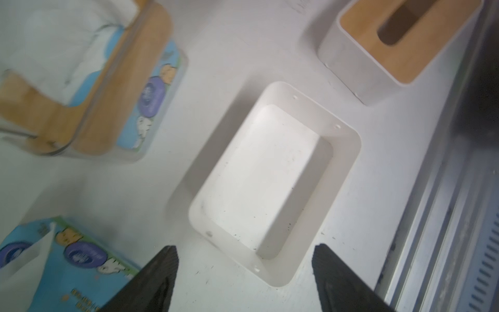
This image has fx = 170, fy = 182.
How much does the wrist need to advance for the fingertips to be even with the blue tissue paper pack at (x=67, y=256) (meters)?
0.052 meters more.
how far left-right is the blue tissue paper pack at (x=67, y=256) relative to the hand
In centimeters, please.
My estimate is 18.1 centimeters to the left.
